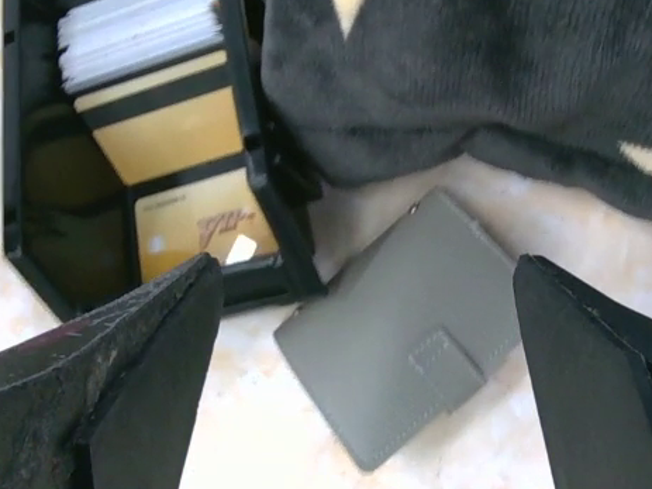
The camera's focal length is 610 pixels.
For the longest reach from an image edge to the gold card at pixel (180, 135), should the arm enter from the left or right edge?
=> right
If a hook dragged the gold card at pixel (180, 135) horizontally until it reached the nearer side edge of the picture, would it move right or left?
=> left
